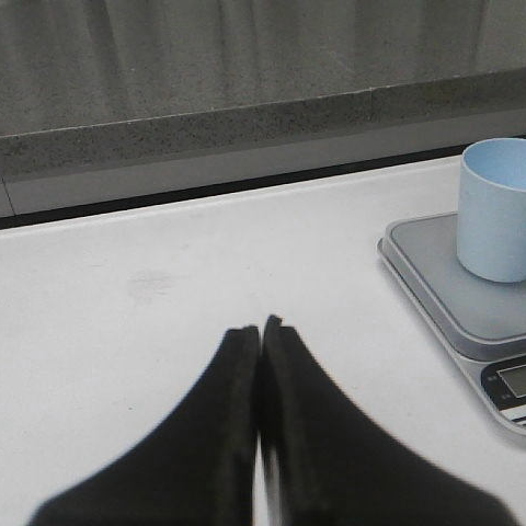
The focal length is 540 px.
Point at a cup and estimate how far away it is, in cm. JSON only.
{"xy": [513, 197], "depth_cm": 34.1}
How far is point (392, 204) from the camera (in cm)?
55.1
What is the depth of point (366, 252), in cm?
48.5
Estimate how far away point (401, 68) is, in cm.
61.3
